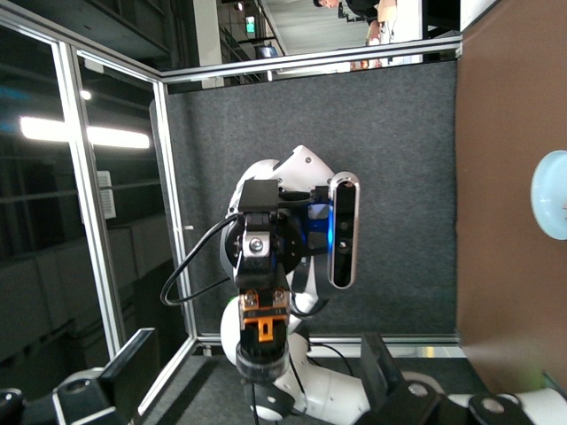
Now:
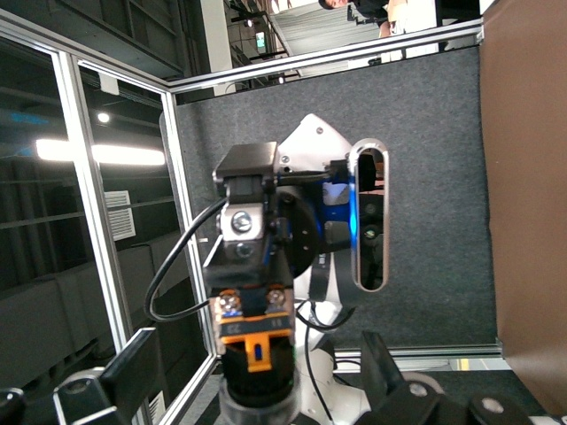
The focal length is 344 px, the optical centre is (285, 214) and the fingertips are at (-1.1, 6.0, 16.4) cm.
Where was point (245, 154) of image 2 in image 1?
[258, 194]
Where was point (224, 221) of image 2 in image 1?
[245, 244]
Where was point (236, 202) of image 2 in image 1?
[252, 230]
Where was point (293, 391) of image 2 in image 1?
[284, 356]
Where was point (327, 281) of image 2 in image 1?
[307, 276]
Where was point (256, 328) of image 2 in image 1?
[266, 314]
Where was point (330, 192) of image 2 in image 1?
[313, 208]
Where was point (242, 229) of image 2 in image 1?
[256, 249]
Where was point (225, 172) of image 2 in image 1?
[244, 208]
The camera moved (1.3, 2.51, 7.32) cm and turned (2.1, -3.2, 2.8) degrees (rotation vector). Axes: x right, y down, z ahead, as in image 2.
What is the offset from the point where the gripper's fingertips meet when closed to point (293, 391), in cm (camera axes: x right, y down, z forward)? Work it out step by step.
Match in image 1: (284, 356)
Lens distortion: small
Corrected for the turn = (284, 356) rotated by (-2.1, 3.2, -2.8) degrees = (311, 371)
Parallax in y = 371 - 391 = -20 px
Pixels from centre = 371 - 214 = 157 px
Depth = (focal length * move down - pixels from centre * move ahead) / parallax = (344 * 2.51 - 157 * 7.32) / (-20) = (863.44 - 1149.24) / (-20) = -285.8 / (-20) = 14.3 cm
Right of the camera = (x - centre x) * depth / focal length = (293 - 285) * 14.3 / 344 = 0.3 cm
Down from the camera = (y - centre y) * depth / focal length = (391 - 214) * 14.3 / 344 = 7.4 cm
Offset = (right, down, depth) - fingertips = (0.3, 7.4, 14.3) - (-1.1, 6.0, 16.4) = (1.4, 1.4, -2.1) cm
Would the fingertips close on that exact spot? maybe
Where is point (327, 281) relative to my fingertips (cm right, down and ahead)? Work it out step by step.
Match in image 1: (307, 276)
Lens distortion: small
Corrected for the turn = (307, 276) rotated by (-2.1, 3.2, -2.8) degrees = (330, 288)
Parallax in y = 288 - 281 = 7 px, too small to triangulate
Depth by eye ≈ 35.5 cm
Right of the camera = (x - centre x) * depth / focal length = (327 - 285) * 35.5 / 344 = 4.3 cm
Down from the camera = (y - centre y) * depth / focal length = (281 - 214) * 35.5 / 344 = 6.9 cm
Offset = (right, down, depth) - fingertips = (4.3, 6.9, 35.5) - (-1.1, 6.0, 16.4) = (5.4, 0.9, 19.1) cm
Would the fingertips close on that exact spot? no
